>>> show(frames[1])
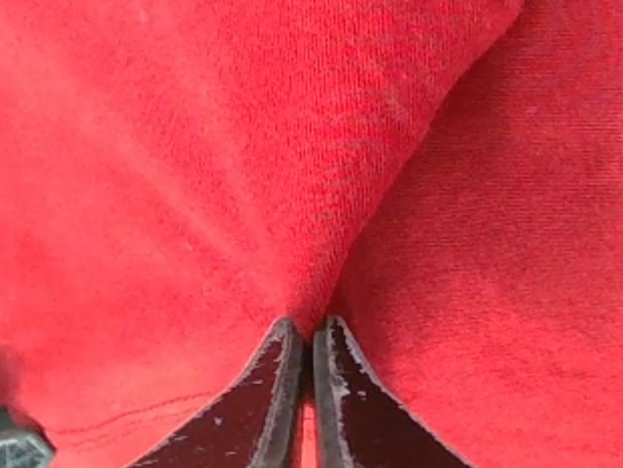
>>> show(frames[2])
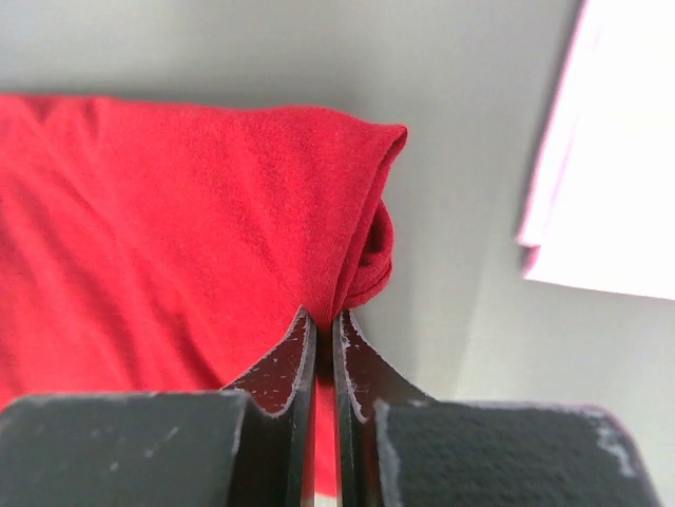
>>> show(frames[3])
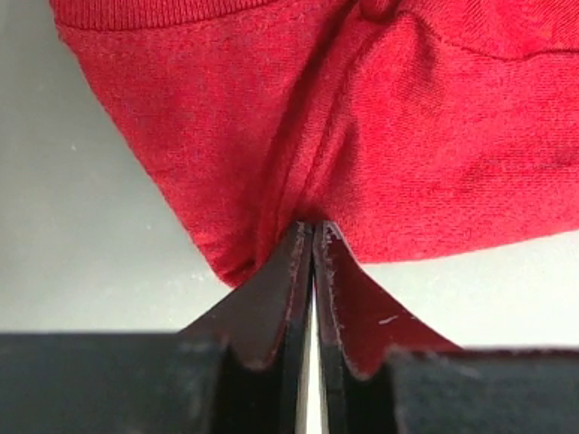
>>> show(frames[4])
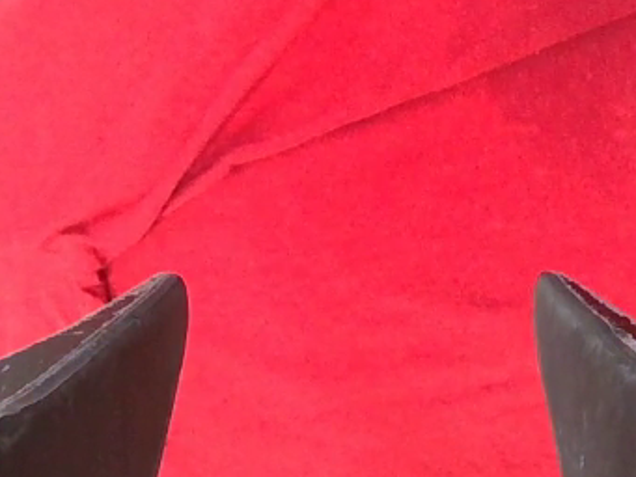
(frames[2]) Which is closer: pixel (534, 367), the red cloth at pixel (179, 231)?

the red cloth at pixel (179, 231)

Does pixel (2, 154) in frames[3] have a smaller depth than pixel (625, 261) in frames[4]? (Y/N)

Y

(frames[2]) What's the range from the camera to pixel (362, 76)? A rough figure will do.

about 8 inches

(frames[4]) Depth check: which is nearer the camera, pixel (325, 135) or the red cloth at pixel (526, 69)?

the red cloth at pixel (526, 69)

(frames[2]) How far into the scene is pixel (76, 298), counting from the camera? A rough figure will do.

about 9 inches

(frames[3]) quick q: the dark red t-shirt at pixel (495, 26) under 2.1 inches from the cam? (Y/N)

N

